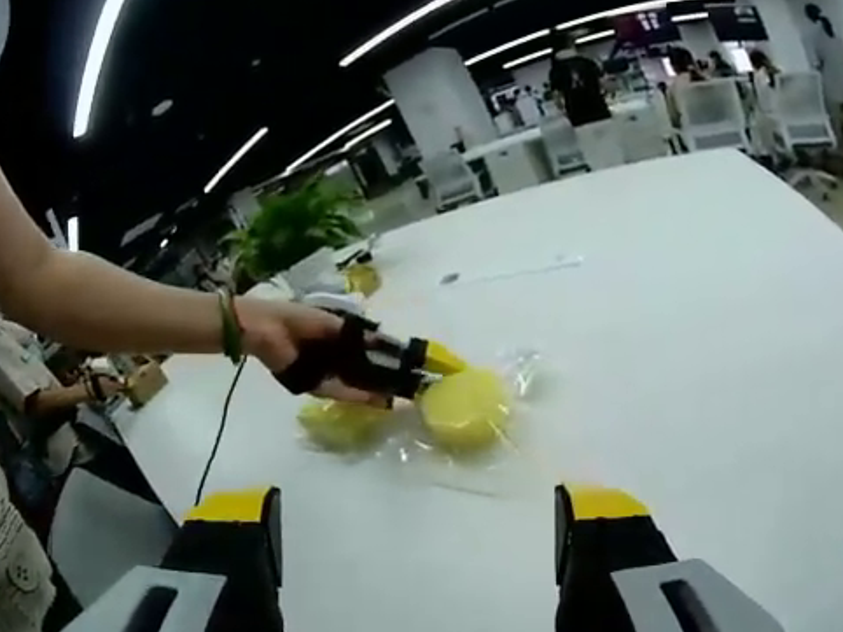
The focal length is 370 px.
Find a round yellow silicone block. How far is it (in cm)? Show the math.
Position in the image: (462, 408)
Endpoints: (428, 426), (506, 395)
Span in the image = sqrt((506 - 428)^2 + (426 - 395)^2) = 84 px
Actual span ≈ 7.3 cm
Distance from the camera = focal length * actual span / span in the image = 370 * 7.3 / 84 = 32.2 cm
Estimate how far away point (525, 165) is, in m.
2.89
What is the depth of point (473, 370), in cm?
34.7
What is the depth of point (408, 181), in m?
5.16
